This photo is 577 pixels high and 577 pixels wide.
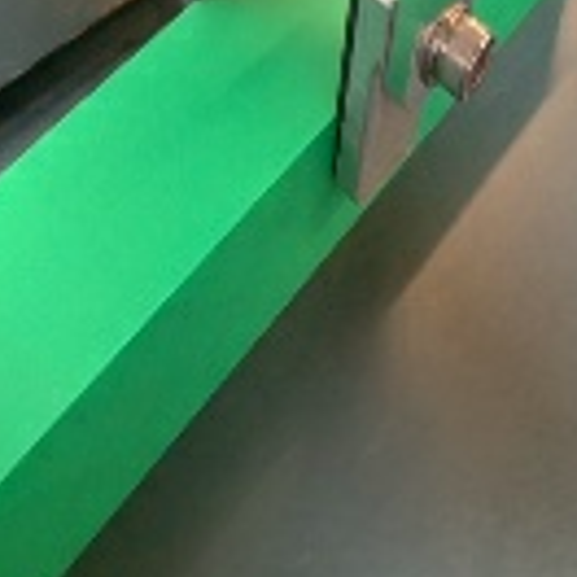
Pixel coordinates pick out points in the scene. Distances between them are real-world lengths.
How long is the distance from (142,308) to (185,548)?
3.5 centimetres

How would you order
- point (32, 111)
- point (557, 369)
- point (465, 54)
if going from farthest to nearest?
point (32, 111) > point (557, 369) > point (465, 54)

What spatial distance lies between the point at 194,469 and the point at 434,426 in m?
0.049

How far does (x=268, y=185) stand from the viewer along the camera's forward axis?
0.136 m

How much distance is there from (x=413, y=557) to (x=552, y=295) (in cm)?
5.6

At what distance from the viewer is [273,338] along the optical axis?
0.150 m

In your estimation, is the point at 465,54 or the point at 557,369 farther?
the point at 557,369

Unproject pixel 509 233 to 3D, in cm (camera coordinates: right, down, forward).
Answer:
(5.1, -1.0, 16.1)

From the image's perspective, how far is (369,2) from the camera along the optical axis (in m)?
0.120

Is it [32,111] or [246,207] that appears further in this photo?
[32,111]

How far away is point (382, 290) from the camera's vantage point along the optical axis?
6.09 inches

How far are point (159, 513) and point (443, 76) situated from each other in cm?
8.3

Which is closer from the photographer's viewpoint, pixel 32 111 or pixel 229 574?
pixel 229 574

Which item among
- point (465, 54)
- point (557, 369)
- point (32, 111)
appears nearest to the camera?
point (465, 54)

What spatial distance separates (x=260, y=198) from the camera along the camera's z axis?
0.135m

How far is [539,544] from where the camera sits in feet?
0.433

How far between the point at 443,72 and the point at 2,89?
0.363ft

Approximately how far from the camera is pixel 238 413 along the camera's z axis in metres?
0.142

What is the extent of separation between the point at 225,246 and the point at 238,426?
1.11 inches

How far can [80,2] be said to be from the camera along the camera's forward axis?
0.579 feet

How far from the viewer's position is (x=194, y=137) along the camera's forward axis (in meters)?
0.140

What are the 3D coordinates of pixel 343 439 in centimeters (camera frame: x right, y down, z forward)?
(1.1, 2.2, 14.0)

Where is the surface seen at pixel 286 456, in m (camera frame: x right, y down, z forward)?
(-0.001, 0.025, 0.139)
